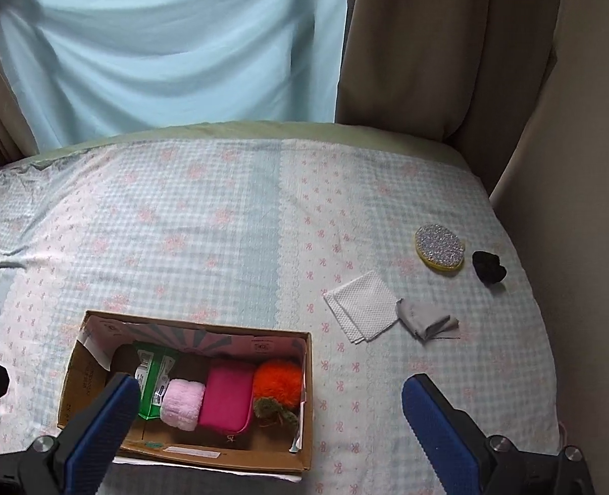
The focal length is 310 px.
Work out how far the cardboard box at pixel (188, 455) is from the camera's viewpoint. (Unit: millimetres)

254

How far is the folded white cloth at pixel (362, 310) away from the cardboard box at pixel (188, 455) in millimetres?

321

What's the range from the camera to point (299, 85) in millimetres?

915

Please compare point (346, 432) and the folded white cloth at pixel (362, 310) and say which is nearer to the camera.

point (346, 432)

